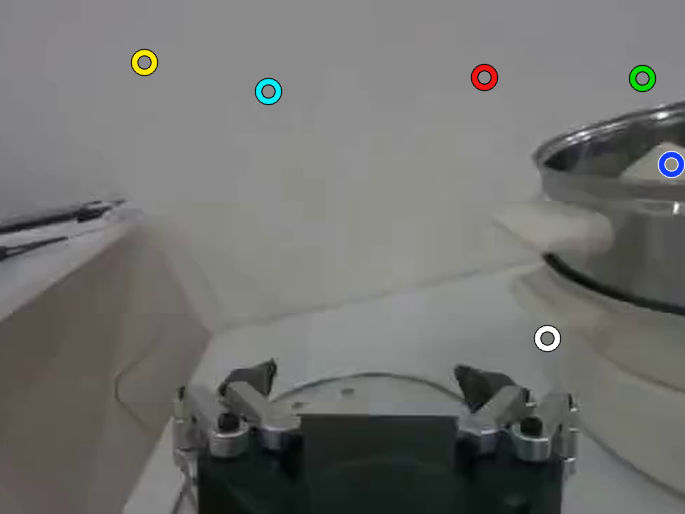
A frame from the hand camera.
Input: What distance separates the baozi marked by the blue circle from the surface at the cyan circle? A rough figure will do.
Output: Approx. 46 centimeters.
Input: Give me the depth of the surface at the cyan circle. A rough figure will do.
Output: Approx. 61 centimeters.
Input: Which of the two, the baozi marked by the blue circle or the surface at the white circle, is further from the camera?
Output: The surface at the white circle.
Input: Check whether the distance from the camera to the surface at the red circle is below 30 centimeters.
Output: No.
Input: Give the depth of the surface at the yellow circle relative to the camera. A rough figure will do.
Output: Approx. 60 centimeters.
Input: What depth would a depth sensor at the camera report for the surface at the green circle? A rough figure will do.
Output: Approx. 60 centimeters.
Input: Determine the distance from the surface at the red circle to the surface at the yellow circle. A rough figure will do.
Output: Approx. 44 centimeters.
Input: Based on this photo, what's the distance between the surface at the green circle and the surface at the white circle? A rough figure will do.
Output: Approx. 37 centimeters.
